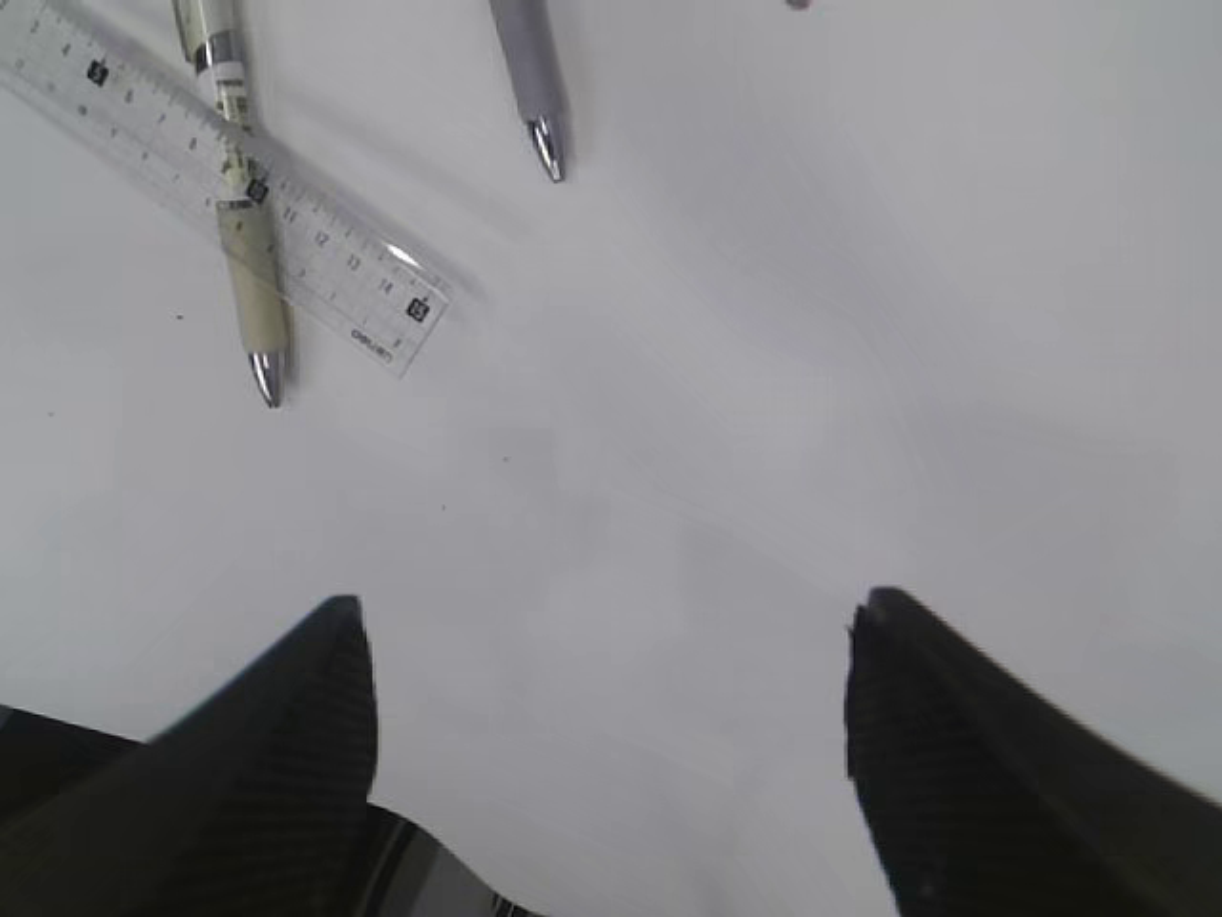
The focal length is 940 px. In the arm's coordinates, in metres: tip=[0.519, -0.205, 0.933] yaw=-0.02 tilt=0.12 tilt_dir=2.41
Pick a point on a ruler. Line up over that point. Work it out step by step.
Ruler: at (354, 276)
Where the gripper would land: (643, 339)
Offset right in the picture ≈ -0.072 m
Offset up in the picture ≈ 0.019 m
Picture right, in the arm's axes = (cos(yaw), sin(yaw)) = (cos(-0.02), sin(-0.02)) = (1.000, -0.020)
Picture up, in the arm's axes = (-sin(yaw), cos(yaw)) = (0.020, 1.000)
Move = offset right × picture right + offset up × picture up = -0.072 × (1.000, -0.020) + 0.019 × (0.020, 1.000) = (-0.072, 0.020) m
Goal = tip + move = (0.519, -0.205) + (-0.072, 0.020) = (0.447, -0.185) m
Length of the move = √((-0.072)² + 0.020²) = 0.075 m
Lined up before the move (within 0.02 m)? 0.075 ≥ 0.02, so no
